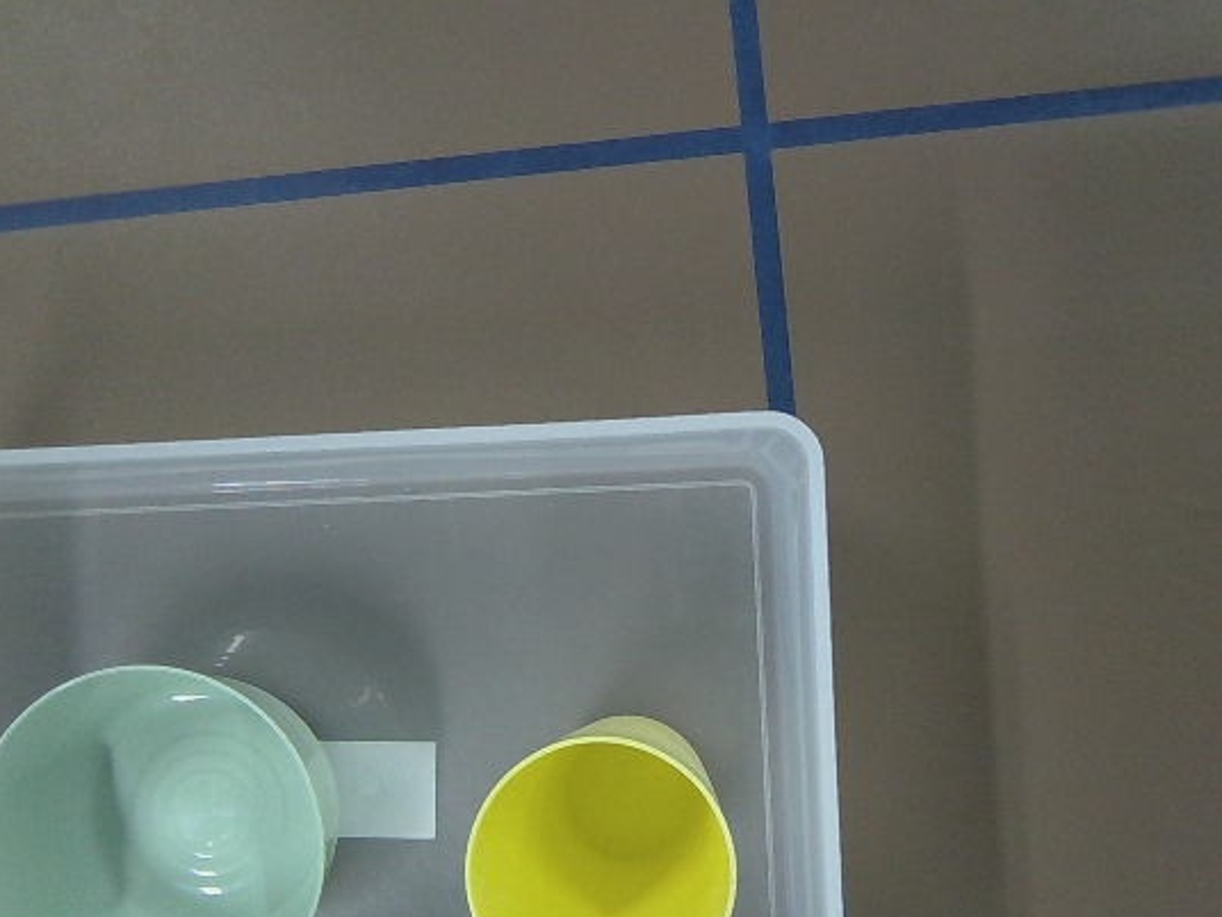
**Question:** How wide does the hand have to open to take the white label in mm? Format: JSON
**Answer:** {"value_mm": 36}

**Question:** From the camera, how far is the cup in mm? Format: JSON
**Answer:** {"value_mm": 365}

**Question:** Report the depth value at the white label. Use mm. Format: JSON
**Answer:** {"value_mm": 384}

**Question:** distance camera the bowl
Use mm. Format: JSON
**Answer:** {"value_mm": 378}

